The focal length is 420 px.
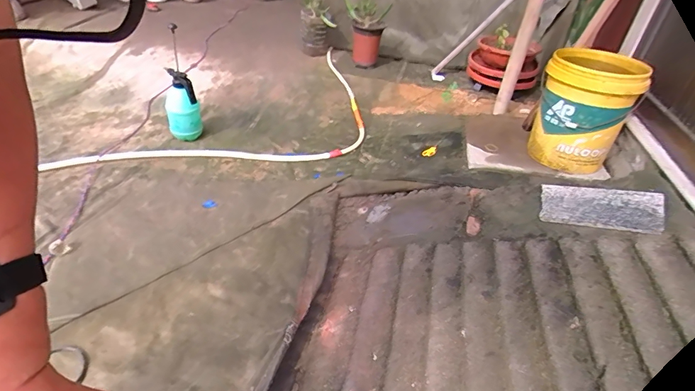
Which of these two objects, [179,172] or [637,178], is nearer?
[637,178]

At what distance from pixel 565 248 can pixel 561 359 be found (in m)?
0.276

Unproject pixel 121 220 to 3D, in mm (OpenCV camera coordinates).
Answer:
(-721, 80, 1332)

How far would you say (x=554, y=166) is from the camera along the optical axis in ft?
4.389

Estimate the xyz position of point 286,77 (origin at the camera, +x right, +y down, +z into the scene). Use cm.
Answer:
(-30.9, -59.5, 210.3)

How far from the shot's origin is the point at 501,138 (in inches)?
59.66

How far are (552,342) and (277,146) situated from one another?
4.208ft

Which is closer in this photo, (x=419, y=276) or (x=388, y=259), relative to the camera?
(x=419, y=276)

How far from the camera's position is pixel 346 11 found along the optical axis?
7.614 ft

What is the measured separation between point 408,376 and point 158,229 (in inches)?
33.80

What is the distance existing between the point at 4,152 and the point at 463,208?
1.124 m

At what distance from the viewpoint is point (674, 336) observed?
740 mm

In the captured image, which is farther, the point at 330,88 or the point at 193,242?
the point at 330,88

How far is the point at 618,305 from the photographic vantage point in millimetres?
821

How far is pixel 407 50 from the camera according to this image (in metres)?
2.313

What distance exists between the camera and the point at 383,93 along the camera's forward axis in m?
1.933

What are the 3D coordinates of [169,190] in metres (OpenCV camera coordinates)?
(-0.613, -0.018, 1.434)

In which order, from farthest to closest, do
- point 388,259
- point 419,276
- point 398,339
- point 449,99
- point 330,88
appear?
point 330,88, point 449,99, point 388,259, point 419,276, point 398,339

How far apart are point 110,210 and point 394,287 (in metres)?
0.968

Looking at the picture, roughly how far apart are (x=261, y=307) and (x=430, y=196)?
627mm

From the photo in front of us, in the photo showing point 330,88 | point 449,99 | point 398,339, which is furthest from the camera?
point 330,88

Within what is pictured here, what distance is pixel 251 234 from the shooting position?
1.294 meters

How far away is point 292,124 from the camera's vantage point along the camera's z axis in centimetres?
183.8
